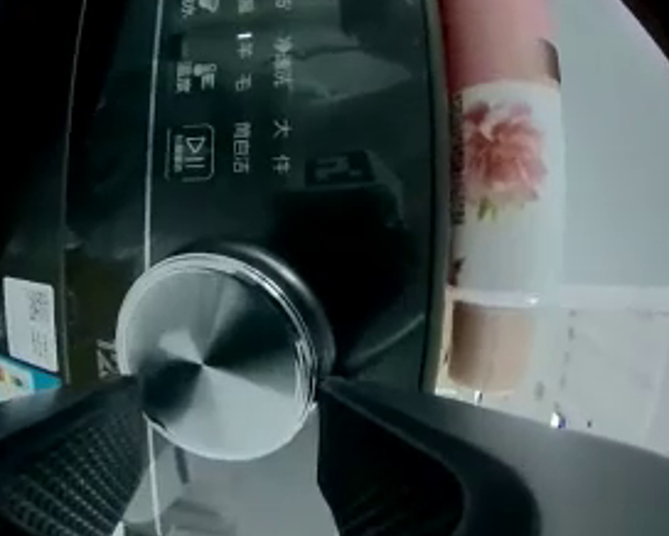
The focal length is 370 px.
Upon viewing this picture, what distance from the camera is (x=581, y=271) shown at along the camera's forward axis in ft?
4.674

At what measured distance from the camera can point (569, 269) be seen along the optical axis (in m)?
1.436

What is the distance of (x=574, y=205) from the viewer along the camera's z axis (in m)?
1.379

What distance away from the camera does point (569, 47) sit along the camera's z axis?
124.0 cm

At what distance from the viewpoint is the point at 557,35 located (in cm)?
124.0

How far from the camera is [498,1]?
10.4 centimetres
